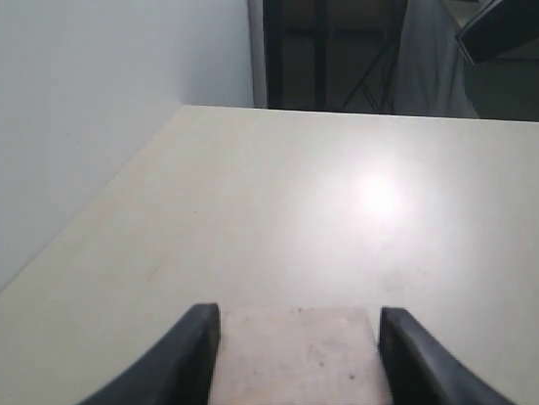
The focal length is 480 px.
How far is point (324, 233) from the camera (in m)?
0.564
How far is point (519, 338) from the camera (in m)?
0.431
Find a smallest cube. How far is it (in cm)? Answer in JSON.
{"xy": [273, 390], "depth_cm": 7.8}
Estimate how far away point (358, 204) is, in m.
0.616
